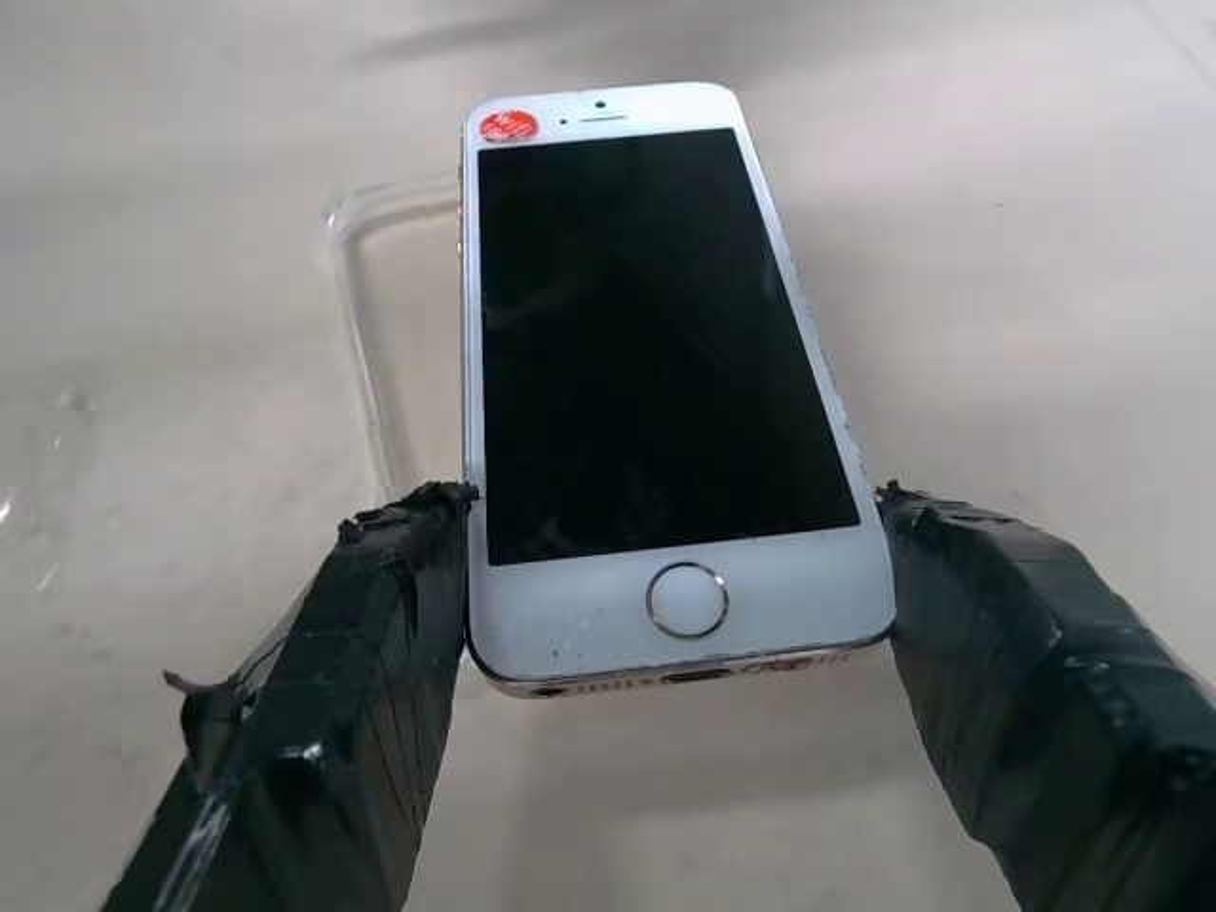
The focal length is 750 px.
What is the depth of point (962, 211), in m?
0.181
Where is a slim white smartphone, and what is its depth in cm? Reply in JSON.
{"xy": [673, 523], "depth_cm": 9.9}
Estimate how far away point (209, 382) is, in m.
0.162
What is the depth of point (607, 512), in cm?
10.0
